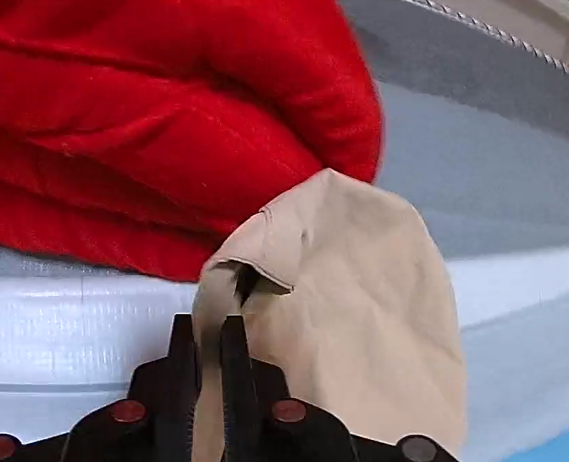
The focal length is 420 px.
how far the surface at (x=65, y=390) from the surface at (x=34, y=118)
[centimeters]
15.3 cm.

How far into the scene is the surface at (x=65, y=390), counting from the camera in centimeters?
19.7 cm.

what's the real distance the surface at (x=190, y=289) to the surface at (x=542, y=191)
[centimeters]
43.0 cm.

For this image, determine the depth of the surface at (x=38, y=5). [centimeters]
9.4 cm.

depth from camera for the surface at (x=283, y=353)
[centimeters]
19.4 cm.

